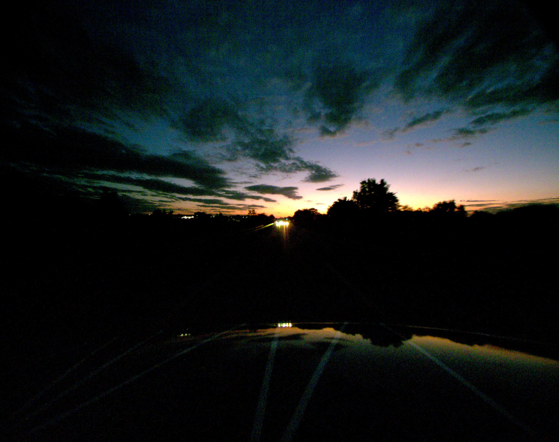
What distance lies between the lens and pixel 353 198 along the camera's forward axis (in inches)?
2045

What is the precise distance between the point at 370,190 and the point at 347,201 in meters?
16.9

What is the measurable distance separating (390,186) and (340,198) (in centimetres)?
2710

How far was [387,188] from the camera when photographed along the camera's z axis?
40.1 meters

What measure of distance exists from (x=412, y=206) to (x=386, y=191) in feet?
27.8

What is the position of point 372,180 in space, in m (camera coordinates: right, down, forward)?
(20.68, -9.53, 43.89)

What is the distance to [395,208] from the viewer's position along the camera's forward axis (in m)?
38.7

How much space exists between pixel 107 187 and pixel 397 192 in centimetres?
6613

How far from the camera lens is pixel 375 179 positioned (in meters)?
44.7

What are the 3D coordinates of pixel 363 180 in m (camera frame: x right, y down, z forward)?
(19.03, -9.70, 45.24)

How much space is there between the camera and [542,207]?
2564 cm

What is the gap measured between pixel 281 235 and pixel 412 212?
2483cm

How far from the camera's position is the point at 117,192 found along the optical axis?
46129 mm

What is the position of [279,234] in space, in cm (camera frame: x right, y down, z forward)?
(-10, 138, 2443)

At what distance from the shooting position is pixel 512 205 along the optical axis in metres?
36.1

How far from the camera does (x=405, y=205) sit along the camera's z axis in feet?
110

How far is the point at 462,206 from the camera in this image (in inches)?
3015
